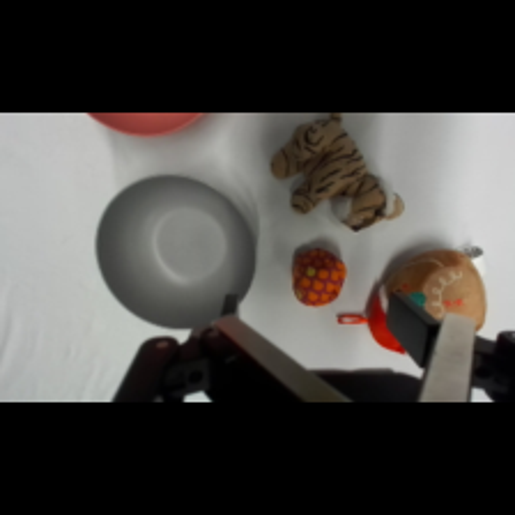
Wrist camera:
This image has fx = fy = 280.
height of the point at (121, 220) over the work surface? 3.8 centimetres
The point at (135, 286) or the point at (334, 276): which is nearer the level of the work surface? the point at (135, 286)
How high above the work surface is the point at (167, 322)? 5.3 centimetres
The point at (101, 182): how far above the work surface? 0.0 centimetres
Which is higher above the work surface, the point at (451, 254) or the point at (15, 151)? the point at (451, 254)
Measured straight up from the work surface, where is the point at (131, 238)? 2.0 centimetres
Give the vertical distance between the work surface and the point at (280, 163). 1.6 centimetres
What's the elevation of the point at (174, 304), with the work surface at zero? 2.5 centimetres
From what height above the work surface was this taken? 35.0 centimetres
